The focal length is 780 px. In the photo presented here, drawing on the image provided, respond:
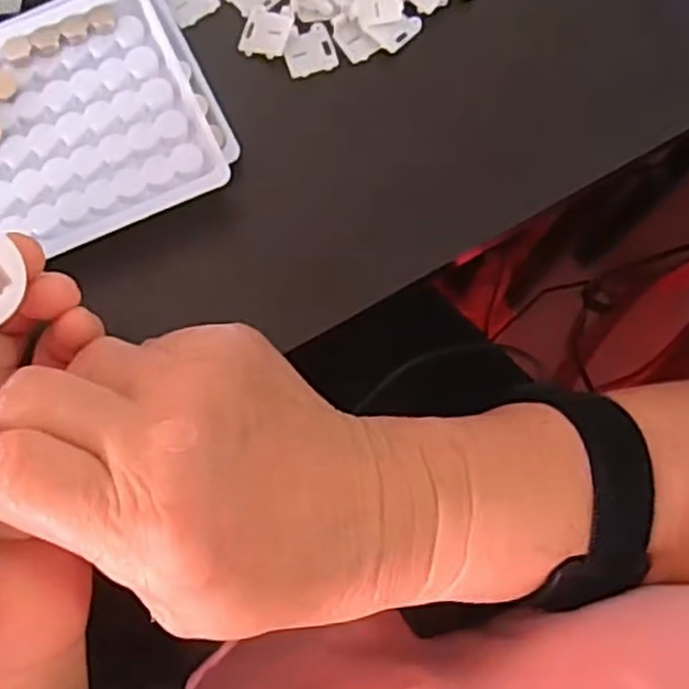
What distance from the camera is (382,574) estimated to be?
222mm

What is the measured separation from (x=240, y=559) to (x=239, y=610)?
0.014 meters

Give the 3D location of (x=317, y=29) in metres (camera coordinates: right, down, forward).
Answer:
(-0.012, -0.129, 0.323)

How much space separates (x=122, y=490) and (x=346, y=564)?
0.066 m

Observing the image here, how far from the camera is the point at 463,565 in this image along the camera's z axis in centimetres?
23.3

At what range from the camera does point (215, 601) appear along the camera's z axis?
0.190 metres

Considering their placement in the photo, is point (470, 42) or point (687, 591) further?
point (470, 42)

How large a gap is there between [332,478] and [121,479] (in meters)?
0.060

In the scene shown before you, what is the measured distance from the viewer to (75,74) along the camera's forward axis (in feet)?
0.982

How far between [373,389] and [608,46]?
212mm

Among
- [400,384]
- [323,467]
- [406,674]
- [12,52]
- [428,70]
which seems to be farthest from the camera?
[400,384]

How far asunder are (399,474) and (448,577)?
0.034 meters

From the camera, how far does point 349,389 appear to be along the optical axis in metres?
0.454

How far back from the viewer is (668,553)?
0.255 meters

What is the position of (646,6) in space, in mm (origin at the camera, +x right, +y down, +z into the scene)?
(124, -140, 337)

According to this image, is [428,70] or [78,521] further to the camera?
[428,70]

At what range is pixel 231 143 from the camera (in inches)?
11.83

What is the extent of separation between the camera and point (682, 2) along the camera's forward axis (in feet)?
1.111

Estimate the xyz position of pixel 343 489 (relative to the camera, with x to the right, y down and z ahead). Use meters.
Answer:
(-0.001, 0.041, 0.219)

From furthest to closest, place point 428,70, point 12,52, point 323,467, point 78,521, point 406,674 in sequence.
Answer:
1. point 428,70
2. point 12,52
3. point 406,674
4. point 323,467
5. point 78,521

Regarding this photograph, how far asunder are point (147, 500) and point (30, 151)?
17.0 cm

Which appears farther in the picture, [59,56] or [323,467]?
[59,56]

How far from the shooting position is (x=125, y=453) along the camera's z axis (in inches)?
7.43
